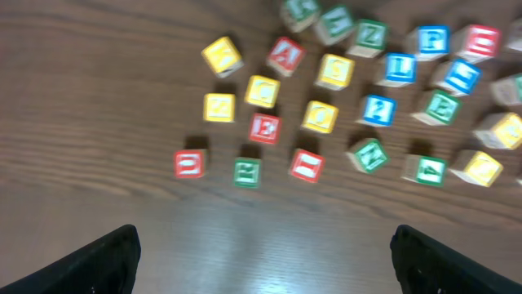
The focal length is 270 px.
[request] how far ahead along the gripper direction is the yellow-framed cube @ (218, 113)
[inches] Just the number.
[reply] 8.3
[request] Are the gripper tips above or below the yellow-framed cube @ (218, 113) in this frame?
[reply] below
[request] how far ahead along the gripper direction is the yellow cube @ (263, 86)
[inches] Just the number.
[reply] 8.7
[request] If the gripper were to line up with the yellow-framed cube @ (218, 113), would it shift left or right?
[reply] left
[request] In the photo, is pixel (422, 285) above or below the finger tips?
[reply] below
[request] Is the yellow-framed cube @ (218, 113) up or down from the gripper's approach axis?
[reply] down
